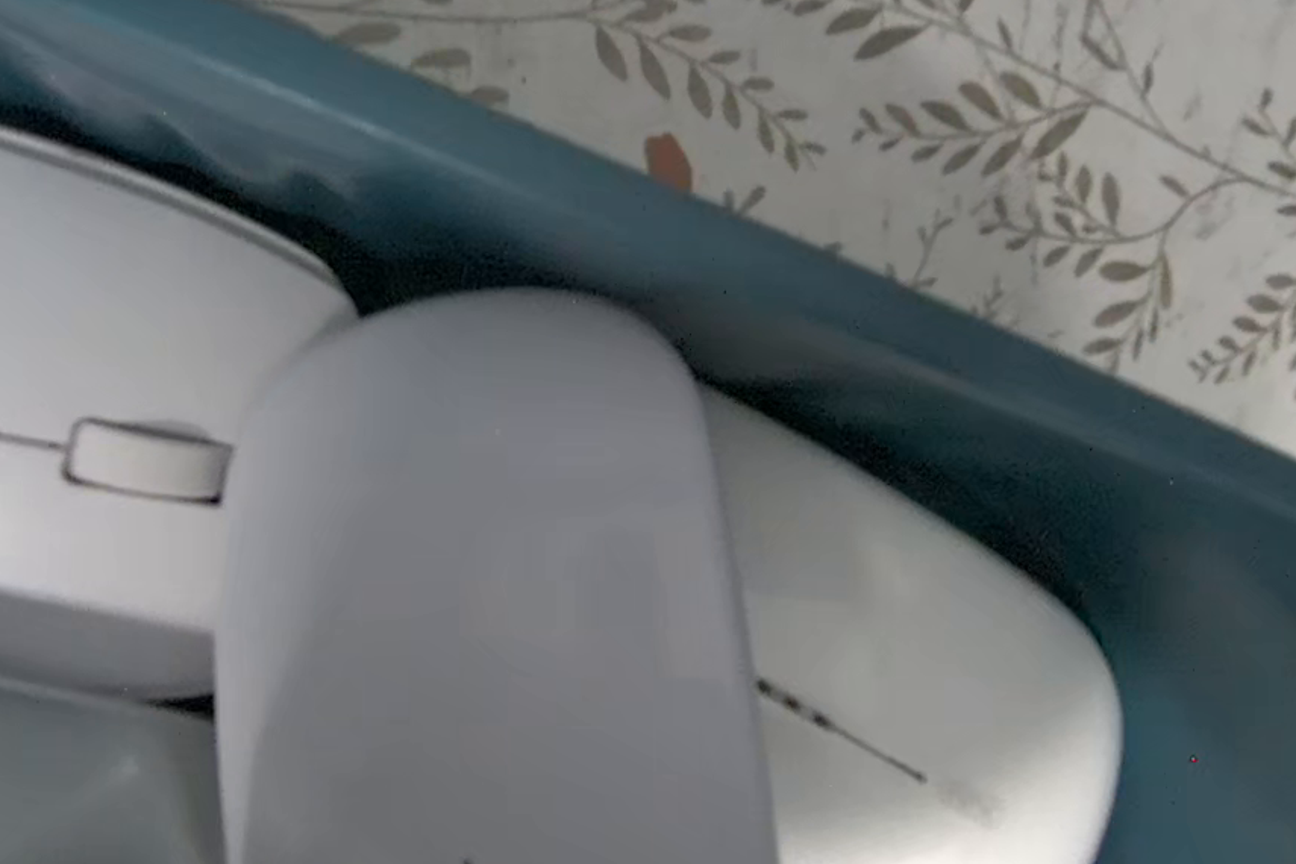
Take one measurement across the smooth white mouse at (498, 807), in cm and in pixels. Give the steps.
Physical size ≈ 5.0 cm
Edges: (225, 846), (762, 771)
Size in pixels = √((762 - 225)² + (846 - 771)²) = 542 px
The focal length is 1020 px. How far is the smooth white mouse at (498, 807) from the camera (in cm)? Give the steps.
Depth = focal length · physical size / size in pixels = 1020 · 5.0 / 542 = 9.4 cm
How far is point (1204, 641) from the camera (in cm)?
13.1
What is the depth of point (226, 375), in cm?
11.7
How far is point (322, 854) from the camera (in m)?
0.093
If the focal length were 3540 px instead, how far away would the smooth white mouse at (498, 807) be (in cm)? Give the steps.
Depth = focal length · physical size / size in pixels = 3540 · 5.0 / 542 = 32.7 cm
